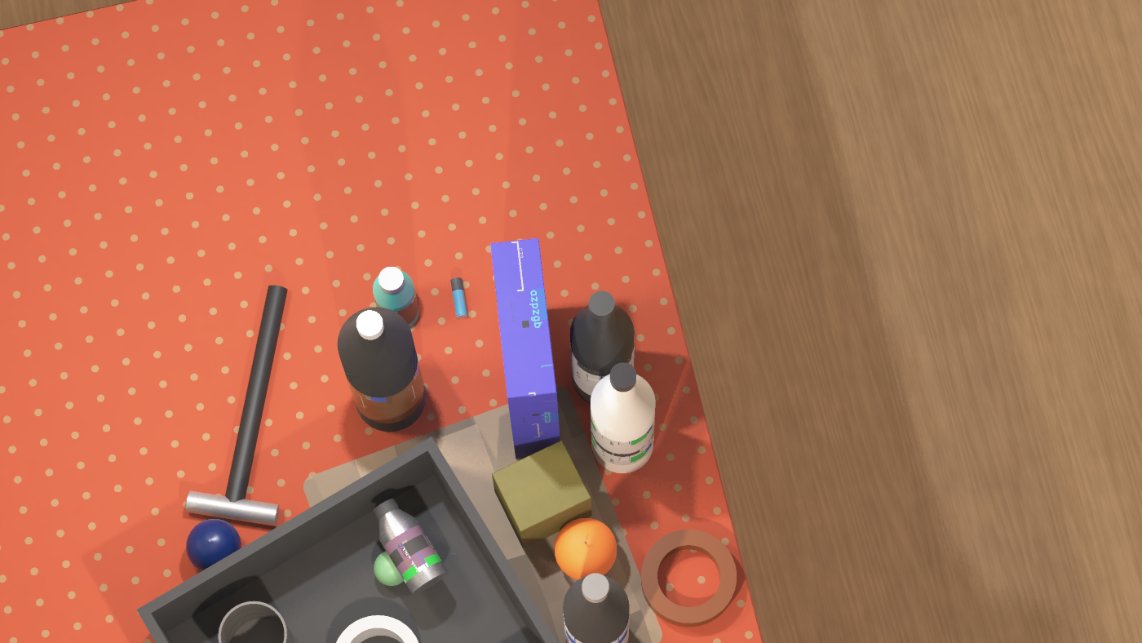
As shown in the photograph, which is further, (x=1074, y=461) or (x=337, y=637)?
(x=1074, y=461)

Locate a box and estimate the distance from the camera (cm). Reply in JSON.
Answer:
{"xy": [542, 494], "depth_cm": 336.8}

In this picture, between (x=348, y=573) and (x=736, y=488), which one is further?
(x=736, y=488)

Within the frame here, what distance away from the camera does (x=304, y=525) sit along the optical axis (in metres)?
3.342

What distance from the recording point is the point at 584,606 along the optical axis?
3.181m

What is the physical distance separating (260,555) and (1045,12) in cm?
183.3

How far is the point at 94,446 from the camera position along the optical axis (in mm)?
3490

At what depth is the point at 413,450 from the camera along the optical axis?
3358 millimetres

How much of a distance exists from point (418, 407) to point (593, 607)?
1.398ft

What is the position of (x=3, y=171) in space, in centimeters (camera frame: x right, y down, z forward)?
(-72.1, -19.0, 359.9)

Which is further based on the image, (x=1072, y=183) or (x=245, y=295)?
(x=1072, y=183)

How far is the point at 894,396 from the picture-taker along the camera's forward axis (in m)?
4.379

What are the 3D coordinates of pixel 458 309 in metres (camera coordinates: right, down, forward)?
(-0.140, -0.015, 3.521)

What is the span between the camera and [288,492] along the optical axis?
3469mm

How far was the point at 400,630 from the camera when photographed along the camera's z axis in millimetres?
3364

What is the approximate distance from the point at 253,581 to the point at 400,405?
0.932 ft

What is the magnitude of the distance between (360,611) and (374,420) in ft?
0.761

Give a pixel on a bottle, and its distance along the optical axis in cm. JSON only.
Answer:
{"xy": [599, 342], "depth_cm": 328.9}

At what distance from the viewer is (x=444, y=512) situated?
3455 millimetres
